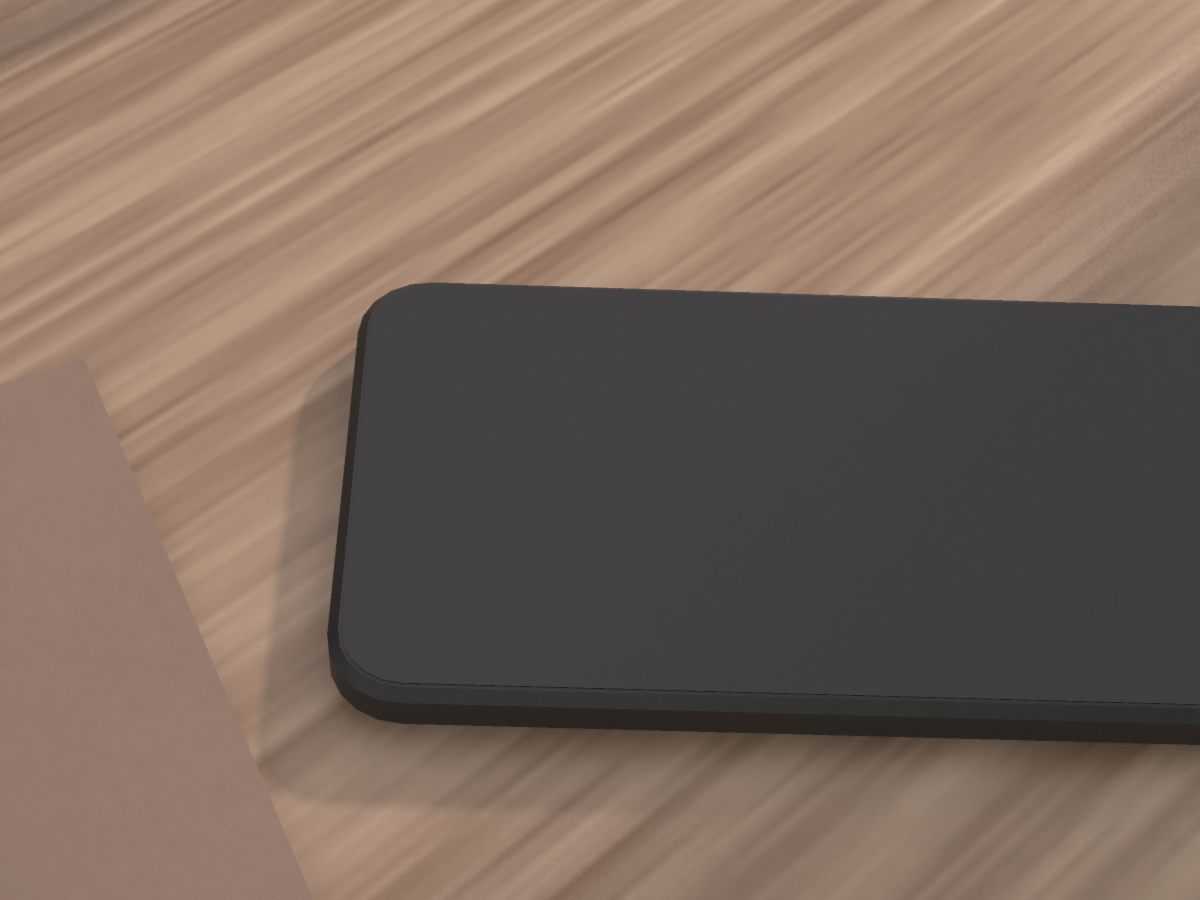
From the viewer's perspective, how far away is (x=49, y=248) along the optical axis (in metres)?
0.345

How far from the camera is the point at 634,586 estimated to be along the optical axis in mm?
298

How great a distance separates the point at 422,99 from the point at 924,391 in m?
0.102

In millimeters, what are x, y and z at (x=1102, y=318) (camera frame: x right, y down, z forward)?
(75, -20, 332)

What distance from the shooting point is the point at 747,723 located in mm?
290

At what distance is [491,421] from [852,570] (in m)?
0.055

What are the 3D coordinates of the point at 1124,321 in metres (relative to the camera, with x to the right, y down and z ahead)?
(0.078, -0.019, 0.332)

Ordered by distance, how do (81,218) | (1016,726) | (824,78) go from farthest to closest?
(824,78) > (81,218) > (1016,726)

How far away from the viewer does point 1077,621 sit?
0.297 meters

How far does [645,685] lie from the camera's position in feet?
0.946

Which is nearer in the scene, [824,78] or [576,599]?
[576,599]

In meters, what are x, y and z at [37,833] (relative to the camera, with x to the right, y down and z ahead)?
(-0.070, 0.048, 0.277)

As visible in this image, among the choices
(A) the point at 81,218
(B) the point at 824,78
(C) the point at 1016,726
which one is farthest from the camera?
(B) the point at 824,78

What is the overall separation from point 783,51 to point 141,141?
0.109 m

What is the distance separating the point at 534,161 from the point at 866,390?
7.3cm

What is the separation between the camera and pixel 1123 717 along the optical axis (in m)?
0.290

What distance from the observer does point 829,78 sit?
37.6 cm

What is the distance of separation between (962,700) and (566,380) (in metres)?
0.074

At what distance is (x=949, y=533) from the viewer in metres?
0.306

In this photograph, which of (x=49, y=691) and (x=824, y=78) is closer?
(x=49, y=691)

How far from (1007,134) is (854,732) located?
0.403 ft

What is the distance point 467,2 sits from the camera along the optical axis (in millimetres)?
385

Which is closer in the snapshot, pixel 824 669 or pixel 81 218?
pixel 824 669
